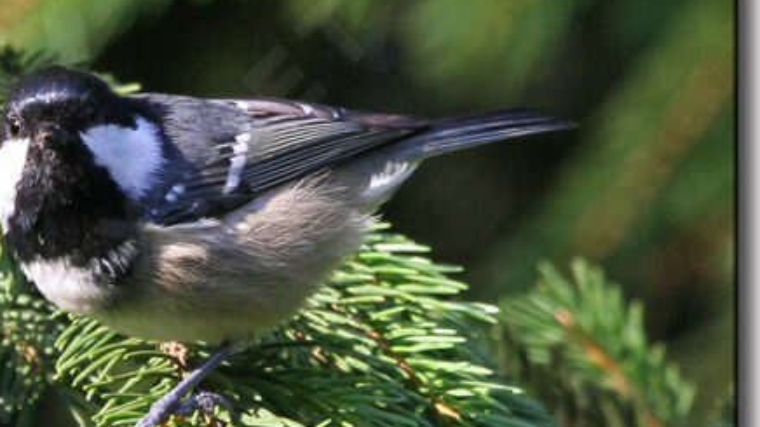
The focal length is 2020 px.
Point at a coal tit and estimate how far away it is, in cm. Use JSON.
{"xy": [197, 203], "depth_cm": 35.1}
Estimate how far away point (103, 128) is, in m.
0.341
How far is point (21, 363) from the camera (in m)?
0.346
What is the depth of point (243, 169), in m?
0.359
